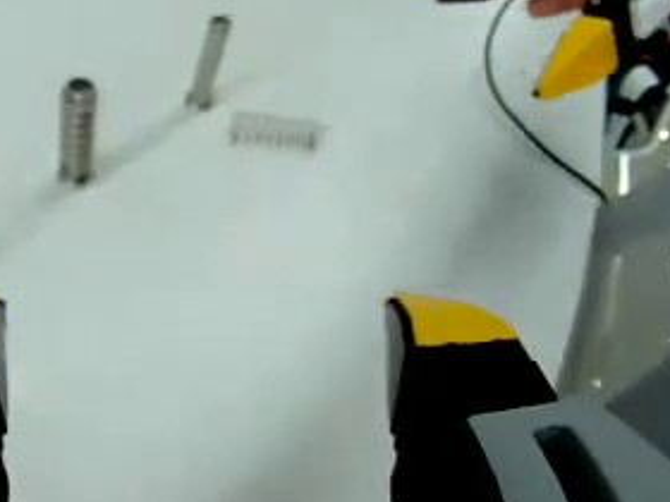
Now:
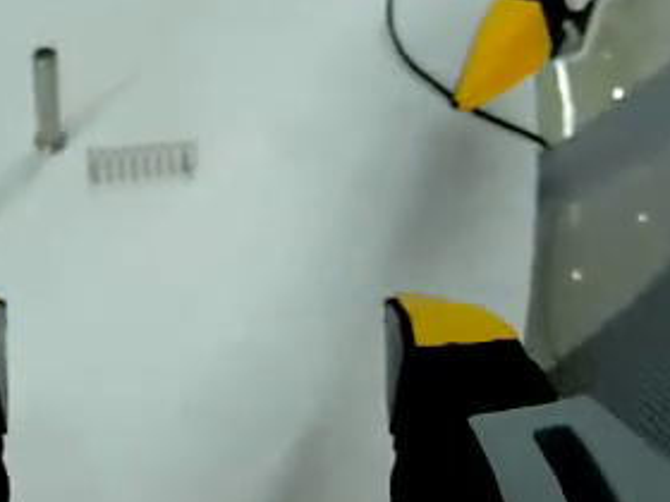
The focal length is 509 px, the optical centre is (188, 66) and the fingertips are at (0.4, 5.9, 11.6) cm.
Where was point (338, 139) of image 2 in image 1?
[433, 151]
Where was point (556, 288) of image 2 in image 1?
[594, 332]
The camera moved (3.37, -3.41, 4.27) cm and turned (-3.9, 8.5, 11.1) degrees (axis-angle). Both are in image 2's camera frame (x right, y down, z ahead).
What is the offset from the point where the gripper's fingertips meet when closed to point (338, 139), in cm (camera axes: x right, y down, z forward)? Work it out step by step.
Same point in image 1: (433, 151)
Lens distortion: significant, but it mostly cancels in the depth
With the camera's turn undone = (433, 151) rotated by (3.9, -8.5, -11.1) degrees = (352, 74)
Disparity in y = 74 - 139 = -65 px
Pixels from centre = 74 - 66 = 8 px
Depth = (focal length · move down - pixels from centre · move ahead) / disparity = (509 · (-3.41) - 8 · 4.27) / (-65) = (-1735.69 - 34.16) / (-65) = -1769.85 / (-65) = 27.2 cm
Right of the camera ≈ 8.4 cm
Down from the camera ≈ 4.1 cm
From the fingertips = (right, down, depth) - fingertips = (8.4, 4.1, 27.2) - (0.4, 5.9, 11.6) = (8.0, -1.8, 15.6) cm
If I closed now, would that point be between the fingertips? no
